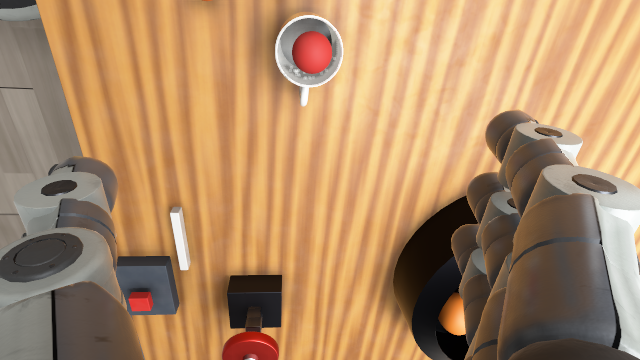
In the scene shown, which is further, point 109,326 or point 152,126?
point 152,126

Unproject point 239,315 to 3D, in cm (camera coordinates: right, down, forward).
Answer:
(-17.0, 28.6, 72.4)

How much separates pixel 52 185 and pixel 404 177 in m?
0.582

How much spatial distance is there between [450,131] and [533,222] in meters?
0.566

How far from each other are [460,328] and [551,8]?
617 millimetres

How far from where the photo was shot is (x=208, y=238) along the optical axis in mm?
680

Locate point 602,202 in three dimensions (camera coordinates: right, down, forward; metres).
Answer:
(0.064, 0.005, 0.078)

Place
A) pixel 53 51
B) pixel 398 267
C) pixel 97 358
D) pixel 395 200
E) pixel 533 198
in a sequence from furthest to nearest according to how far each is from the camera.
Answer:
1. pixel 398 267
2. pixel 395 200
3. pixel 53 51
4. pixel 533 198
5. pixel 97 358

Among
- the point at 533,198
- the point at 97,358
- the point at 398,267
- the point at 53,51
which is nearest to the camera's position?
the point at 97,358

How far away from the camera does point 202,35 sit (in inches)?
19.62

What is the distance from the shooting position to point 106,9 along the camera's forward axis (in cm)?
47.3

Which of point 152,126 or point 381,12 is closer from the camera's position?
point 381,12

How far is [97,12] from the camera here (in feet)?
1.554

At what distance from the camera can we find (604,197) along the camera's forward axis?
0.080 metres

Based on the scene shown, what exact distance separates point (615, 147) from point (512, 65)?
29.2 cm

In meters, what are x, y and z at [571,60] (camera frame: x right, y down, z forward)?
(0.410, -0.195, 0.560)

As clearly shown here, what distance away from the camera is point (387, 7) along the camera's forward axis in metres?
0.499

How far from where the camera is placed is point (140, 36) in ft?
1.616

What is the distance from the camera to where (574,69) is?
0.568 meters

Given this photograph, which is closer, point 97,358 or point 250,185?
point 97,358

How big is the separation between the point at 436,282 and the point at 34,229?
0.624 m

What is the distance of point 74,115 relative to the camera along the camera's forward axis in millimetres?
541

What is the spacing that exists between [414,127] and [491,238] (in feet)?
1.623
